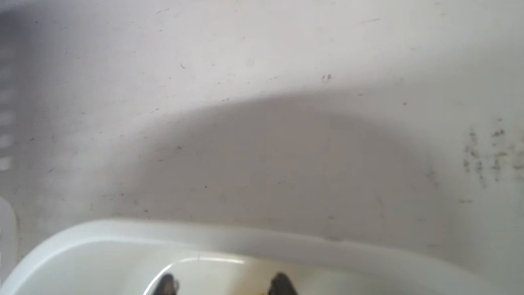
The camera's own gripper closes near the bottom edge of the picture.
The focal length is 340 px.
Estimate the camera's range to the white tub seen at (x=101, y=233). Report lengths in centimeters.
~9.4 cm
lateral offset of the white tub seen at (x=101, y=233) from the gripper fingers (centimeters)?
left: 3.4 cm
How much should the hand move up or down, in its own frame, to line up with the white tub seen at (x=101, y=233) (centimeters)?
up: 1.4 cm
